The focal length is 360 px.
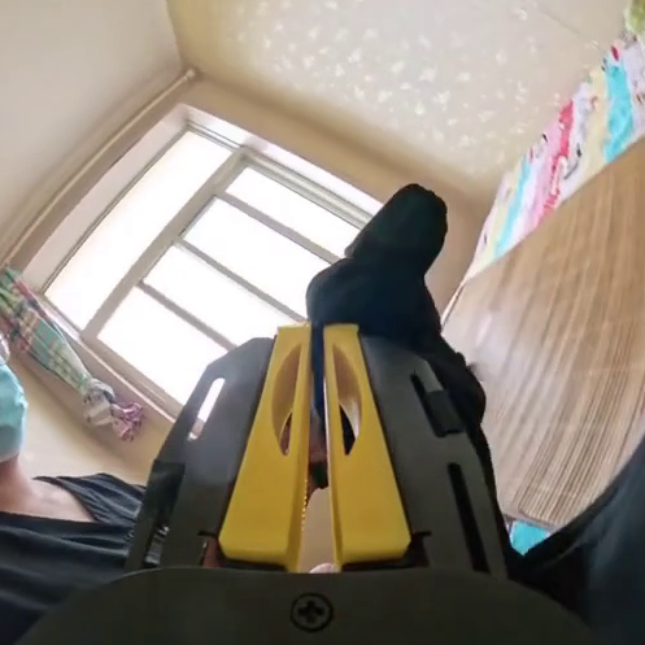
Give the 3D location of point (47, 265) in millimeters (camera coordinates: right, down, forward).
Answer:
(-2224, -478, 2410)

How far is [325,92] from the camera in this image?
7.428ft

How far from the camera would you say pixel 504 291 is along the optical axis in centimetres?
114.8

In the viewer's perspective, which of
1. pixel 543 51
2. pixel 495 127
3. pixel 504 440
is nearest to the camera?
pixel 504 440

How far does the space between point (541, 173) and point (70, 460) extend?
8.590ft

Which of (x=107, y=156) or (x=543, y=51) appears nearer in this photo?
(x=543, y=51)

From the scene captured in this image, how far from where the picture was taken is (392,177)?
2566 millimetres

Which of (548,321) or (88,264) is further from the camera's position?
(88,264)

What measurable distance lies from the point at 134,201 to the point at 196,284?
102.8cm

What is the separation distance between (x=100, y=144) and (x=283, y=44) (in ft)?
5.47

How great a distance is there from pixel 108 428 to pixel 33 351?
0.78 meters

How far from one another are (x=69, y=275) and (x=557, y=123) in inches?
136.11

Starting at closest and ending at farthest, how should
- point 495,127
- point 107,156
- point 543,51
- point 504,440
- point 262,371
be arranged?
point 262,371 → point 504,440 → point 543,51 → point 495,127 → point 107,156

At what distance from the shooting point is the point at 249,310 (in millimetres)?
2475

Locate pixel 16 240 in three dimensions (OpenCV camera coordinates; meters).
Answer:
(-2.402, -0.663, 2.195)

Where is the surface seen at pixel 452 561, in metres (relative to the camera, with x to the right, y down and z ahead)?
(0.024, 0.043, 0.055)

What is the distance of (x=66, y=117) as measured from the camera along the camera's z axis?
208.1cm

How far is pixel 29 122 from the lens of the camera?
181.3cm

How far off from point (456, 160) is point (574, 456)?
85.17 inches

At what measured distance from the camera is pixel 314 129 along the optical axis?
8.680 feet

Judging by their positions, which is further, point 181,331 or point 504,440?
point 181,331

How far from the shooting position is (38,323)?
1.99 meters

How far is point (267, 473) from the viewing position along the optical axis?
71mm
